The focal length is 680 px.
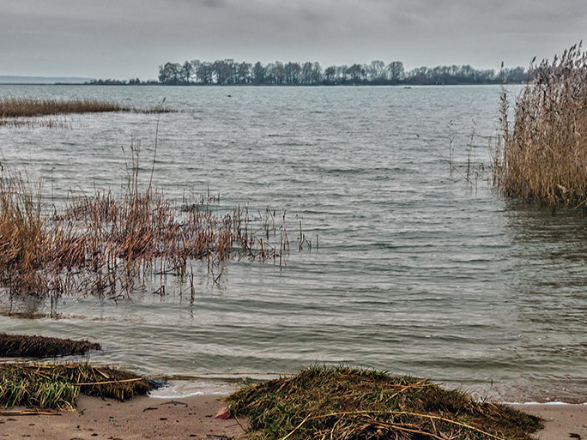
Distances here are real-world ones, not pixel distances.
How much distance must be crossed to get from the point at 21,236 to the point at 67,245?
630mm

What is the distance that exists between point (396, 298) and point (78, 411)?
4898 mm

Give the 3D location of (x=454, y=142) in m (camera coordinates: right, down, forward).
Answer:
(6.70, -3.22, 30.05)

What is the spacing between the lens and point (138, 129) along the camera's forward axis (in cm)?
3677

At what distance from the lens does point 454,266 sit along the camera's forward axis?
10310mm

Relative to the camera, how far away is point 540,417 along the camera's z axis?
4.88 metres

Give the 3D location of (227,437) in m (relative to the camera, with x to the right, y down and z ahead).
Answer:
(-0.40, 1.32, 4.05)

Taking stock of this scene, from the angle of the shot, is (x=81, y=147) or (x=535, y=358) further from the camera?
(x=81, y=147)

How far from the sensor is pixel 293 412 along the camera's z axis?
4.01 meters

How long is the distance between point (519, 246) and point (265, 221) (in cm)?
430

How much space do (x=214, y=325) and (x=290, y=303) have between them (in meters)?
1.22

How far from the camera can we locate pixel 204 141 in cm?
3021

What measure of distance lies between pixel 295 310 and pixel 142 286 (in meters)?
2.12

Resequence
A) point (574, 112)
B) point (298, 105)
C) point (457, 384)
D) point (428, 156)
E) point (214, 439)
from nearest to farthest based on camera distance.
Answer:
point (214, 439), point (457, 384), point (574, 112), point (428, 156), point (298, 105)

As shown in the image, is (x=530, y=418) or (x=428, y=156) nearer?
(x=530, y=418)

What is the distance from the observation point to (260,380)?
5.68m

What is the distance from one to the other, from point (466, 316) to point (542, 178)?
780 cm

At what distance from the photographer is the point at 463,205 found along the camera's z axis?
1533cm

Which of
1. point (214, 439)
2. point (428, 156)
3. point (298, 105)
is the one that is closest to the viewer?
point (214, 439)

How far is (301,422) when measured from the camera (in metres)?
3.81

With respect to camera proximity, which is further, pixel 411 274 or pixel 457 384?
pixel 411 274

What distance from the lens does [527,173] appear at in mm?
15242

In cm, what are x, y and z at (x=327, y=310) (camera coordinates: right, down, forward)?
(38, 105, 788)
